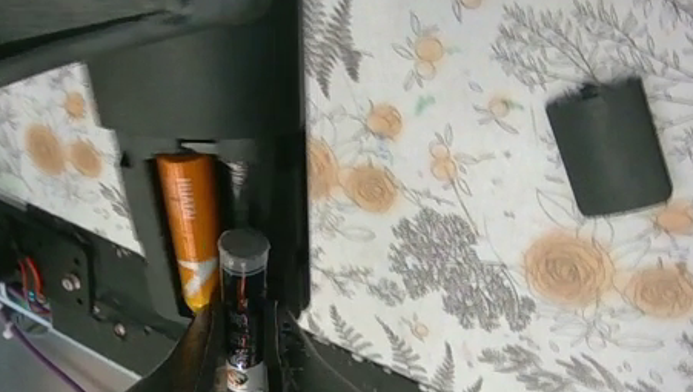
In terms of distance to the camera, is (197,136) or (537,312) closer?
(197,136)

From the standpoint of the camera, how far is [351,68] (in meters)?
0.35

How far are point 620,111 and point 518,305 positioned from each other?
115mm

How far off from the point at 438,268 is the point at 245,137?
0.894ft

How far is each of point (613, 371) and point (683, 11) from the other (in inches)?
7.02

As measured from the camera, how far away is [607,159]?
31.0cm

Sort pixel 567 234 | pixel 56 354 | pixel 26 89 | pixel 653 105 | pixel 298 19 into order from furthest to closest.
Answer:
pixel 56 354 > pixel 26 89 > pixel 567 234 > pixel 653 105 > pixel 298 19

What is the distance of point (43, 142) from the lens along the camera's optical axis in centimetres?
46.6

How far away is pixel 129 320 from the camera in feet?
1.65

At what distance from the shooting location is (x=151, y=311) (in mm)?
490

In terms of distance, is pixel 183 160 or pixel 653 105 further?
pixel 653 105

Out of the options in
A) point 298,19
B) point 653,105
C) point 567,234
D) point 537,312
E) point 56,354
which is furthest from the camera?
point 56,354

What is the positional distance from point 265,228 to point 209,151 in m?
0.02

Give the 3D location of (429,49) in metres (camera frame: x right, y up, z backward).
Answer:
(0.038, 0.069, -0.328)

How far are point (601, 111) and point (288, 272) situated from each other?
8.16 inches

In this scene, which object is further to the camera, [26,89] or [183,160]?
[26,89]

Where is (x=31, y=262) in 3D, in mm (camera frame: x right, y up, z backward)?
(-261, -54, -519)

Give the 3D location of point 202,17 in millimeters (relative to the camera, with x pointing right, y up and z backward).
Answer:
(-20, 25, -92)

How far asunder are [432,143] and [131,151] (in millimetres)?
240

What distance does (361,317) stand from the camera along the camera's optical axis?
0.41 metres

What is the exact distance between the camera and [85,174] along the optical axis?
1.514ft

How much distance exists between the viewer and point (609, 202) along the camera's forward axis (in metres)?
0.32

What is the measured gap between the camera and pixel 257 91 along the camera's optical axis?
111 mm
